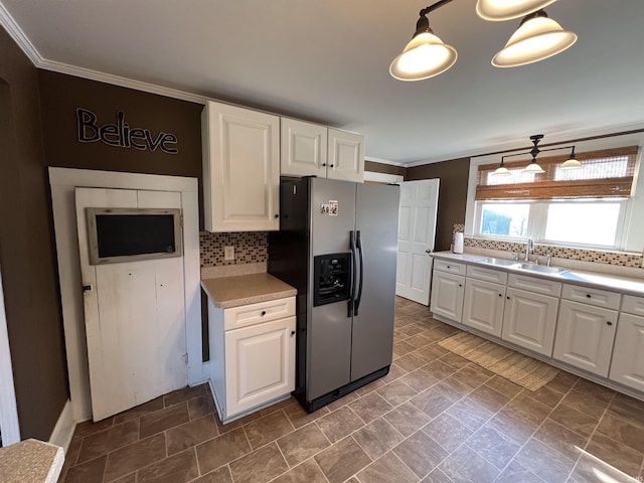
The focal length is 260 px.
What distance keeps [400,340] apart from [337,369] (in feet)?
4.23

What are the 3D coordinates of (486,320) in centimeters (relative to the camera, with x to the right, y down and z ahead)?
(188, 90, 303)

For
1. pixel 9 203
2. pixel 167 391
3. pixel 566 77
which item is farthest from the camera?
pixel 167 391

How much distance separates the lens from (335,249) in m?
1.92

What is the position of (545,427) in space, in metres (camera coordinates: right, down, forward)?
(1.57, 1.30, 1.86)

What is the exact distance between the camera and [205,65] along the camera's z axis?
160cm

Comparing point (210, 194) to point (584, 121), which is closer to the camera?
point (210, 194)

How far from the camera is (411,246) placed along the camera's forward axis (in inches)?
168

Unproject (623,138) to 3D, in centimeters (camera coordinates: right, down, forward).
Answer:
(289, -99, 253)

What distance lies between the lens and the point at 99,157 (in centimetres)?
175

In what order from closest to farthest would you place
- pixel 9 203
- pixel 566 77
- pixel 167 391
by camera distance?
pixel 9 203 → pixel 566 77 → pixel 167 391

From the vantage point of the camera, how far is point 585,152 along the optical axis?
9.04ft

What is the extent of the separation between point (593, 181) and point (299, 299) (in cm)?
322

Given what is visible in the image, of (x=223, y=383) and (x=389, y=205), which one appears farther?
(x=389, y=205)

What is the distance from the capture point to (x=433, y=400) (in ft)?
6.89

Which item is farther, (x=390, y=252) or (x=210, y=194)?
(x=390, y=252)

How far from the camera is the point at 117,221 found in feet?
5.83

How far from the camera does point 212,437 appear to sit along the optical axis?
172cm

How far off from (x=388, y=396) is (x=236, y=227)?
1806mm

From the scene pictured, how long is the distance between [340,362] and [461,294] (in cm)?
200

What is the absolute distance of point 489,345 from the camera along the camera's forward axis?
9.77 ft

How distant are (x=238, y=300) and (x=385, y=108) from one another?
1874mm

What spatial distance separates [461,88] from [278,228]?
64.6 inches
